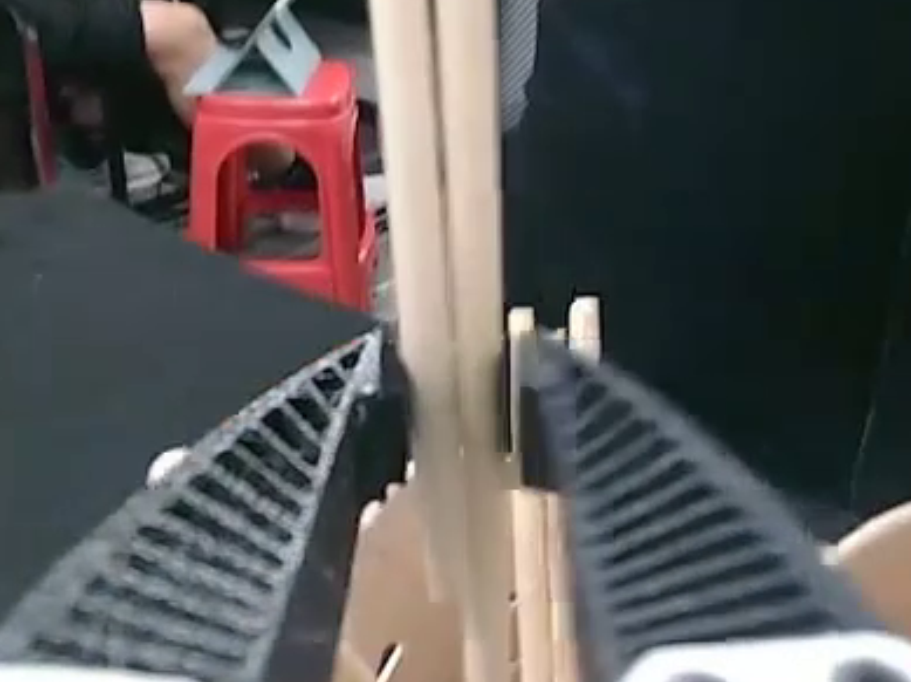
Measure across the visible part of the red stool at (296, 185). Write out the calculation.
Actual size: about 27.1 cm
Endpoints: (190, 185), (361, 185)
Size in the image = 361 - 190 = 171 px
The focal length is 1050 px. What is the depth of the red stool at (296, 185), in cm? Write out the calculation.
Depth = focal length * actual size / size in the image = 1050 * 27.1 / 171 = 166.4 cm
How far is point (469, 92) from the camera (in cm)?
12.5
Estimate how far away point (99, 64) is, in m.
1.73
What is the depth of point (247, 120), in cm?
161.2
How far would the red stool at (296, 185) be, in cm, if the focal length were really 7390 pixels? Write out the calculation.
Depth = focal length * actual size / size in the image = 7390 * 27.1 / 171 = 1171.2 cm
